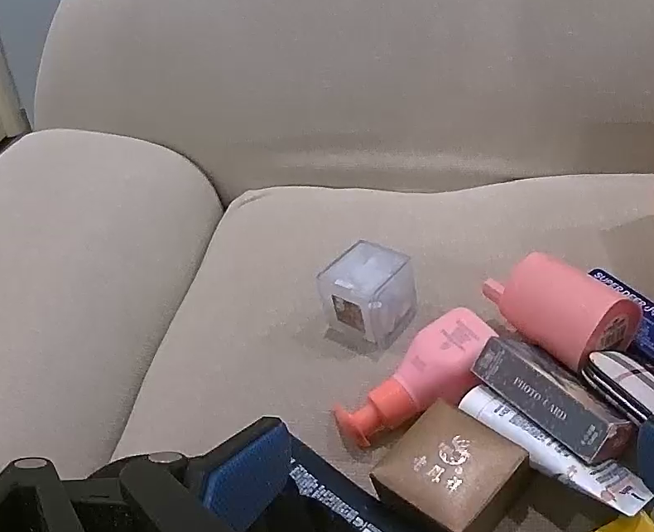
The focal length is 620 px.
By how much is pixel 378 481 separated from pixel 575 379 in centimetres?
10.5

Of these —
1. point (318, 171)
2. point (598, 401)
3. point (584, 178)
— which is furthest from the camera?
point (318, 171)

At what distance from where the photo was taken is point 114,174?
0.515 m

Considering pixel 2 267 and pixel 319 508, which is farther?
pixel 2 267

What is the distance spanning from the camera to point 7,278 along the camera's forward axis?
0.390 m

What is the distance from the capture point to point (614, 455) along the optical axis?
23.2cm

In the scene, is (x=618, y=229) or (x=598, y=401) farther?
(x=618, y=229)

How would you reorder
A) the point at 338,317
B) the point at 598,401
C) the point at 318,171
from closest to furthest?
the point at 598,401 < the point at 338,317 < the point at 318,171

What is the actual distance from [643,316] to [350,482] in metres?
0.190

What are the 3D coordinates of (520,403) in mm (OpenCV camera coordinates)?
(82, 60, 254)

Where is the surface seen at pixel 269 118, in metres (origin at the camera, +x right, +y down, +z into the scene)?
(-0.055, -0.131, 0.550)

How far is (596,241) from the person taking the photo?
1.339 feet

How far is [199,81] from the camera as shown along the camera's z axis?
55.1 cm

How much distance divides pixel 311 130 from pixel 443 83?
0.123m

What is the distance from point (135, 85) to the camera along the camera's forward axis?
564 mm

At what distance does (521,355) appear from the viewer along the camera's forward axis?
0.268 m

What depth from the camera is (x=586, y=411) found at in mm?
236

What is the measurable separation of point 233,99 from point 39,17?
482 mm

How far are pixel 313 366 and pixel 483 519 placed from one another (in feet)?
0.507

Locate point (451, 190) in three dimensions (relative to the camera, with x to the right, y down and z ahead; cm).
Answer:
(10.8, -6.6, 53.2)

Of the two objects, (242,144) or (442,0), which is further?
(242,144)

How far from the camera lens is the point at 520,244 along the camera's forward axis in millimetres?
422

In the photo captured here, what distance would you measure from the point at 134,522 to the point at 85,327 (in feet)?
1.117
